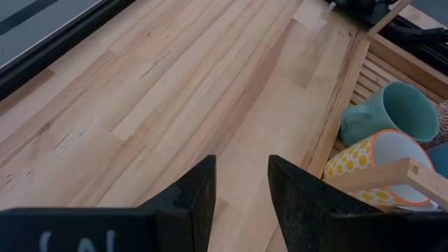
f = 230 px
How far do I shift left or right to line up with the mug near (x=397, y=109)?
25.1 cm to the right
How far do I shift left or right to line up with the handle near (x=360, y=110)?
17.1 cm to the right
How far does the hand have to reach forward to get level with the mug near (x=397, y=109)?
23.6 cm
